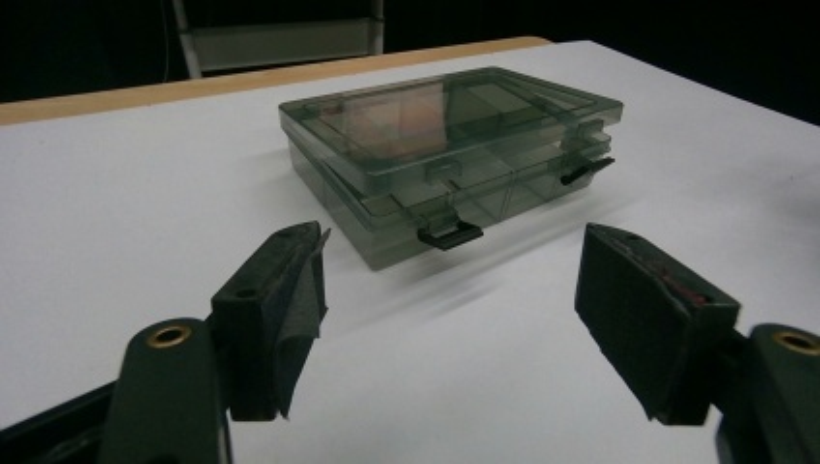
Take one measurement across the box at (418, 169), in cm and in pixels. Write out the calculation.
Physical size ≈ 21.2 cm
Edges: (310, 189), (607, 137)
Apparent size = sqrt((607 - 310)^2 + (189 - 137)^2) = 302 px
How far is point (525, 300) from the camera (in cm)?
23.2
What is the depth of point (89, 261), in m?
0.23
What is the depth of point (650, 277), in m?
0.07
